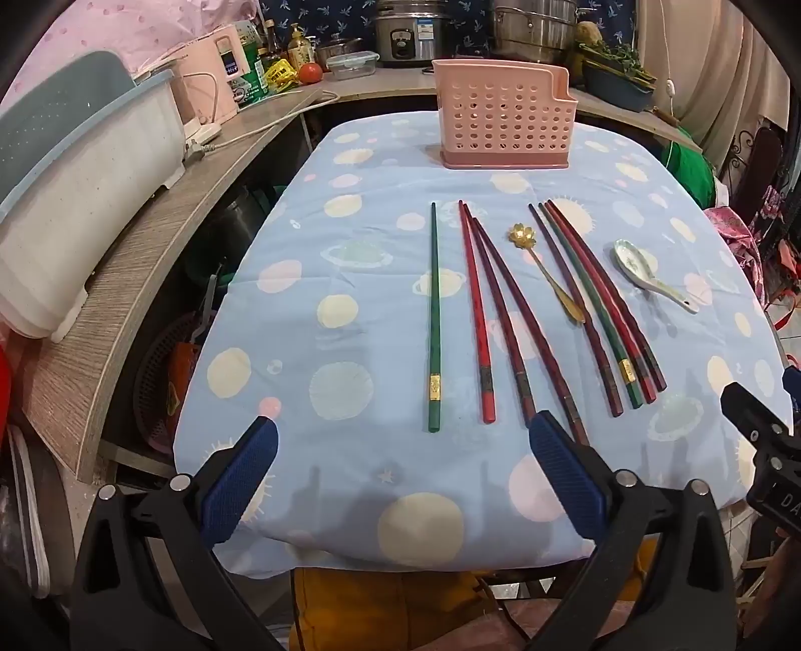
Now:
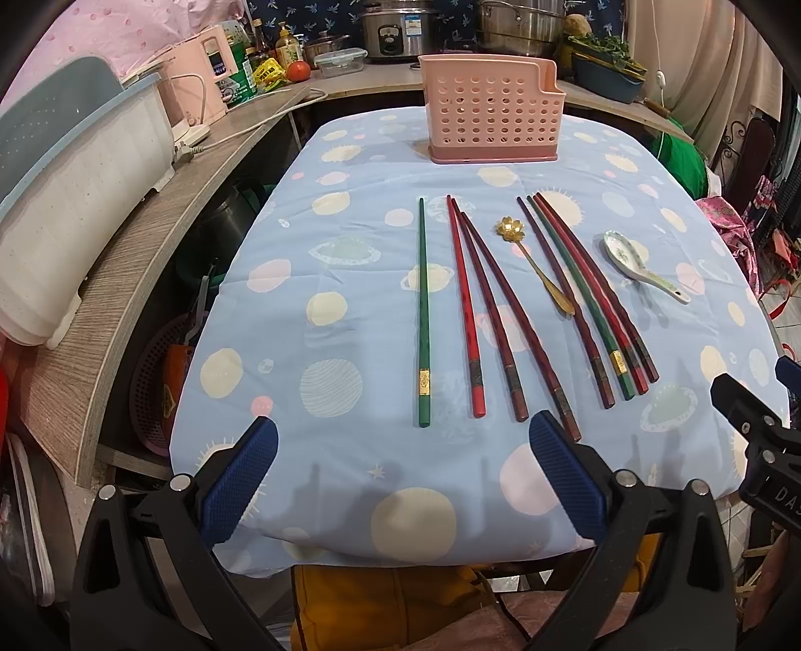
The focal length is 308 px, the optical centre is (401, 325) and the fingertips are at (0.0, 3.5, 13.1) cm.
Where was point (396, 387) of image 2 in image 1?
[406, 392]
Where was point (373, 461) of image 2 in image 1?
[380, 465]
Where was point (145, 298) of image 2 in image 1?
[153, 295]
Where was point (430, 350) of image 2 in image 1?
[441, 355]
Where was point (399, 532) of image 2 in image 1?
[405, 536]
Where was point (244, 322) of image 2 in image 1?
[252, 322]
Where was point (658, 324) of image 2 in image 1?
[667, 334]
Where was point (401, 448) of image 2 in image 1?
[409, 452]
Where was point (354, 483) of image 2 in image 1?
[354, 486]
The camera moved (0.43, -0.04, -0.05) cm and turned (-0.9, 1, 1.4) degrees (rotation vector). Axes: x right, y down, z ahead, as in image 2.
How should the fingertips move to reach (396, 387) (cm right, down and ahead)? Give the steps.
Same point in image 1: (406, 392)
Lens distortion: small
With the camera's turn undone = (406, 392) rotated by (0.9, -1, -1.4) degrees = (402, 387)
Parallax in x = 402 - 396 = 6 px, too small to triangulate
Estimated depth ≈ 21.0 cm
Right of the camera = (x - centre x) × depth / focal length = (396 - 401) × 21.0 / 308 = -0.3 cm
Down from the camera = (y - centre y) × depth / focal length = (387 - 325) × 21.0 / 308 = 4.2 cm
Offset = (right, down, depth) - fingertips = (-0.3, 4.2, 21.0) - (0.0, 3.5, 13.1) = (-0.3, 0.7, 7.9) cm
Between the fingers? no
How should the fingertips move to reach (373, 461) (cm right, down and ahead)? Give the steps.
Same point in image 1: (380, 465)
Lens distortion: small
With the camera's turn undone = (380, 465) rotated by (0.9, -1, -1.4) degrees = (378, 460)
Parallax in x = 378 - 373 = 5 px, too small to triangulate
Estimated depth ≈ 18.4 cm
Right of the camera ≈ -1.8 cm
Down from the camera ≈ 8.8 cm
Offset = (right, down, depth) - fingertips = (-1.8, 8.8, 18.4) - (0.0, 3.5, 13.1) = (-1.8, 5.3, 5.3) cm
Between the fingers? no
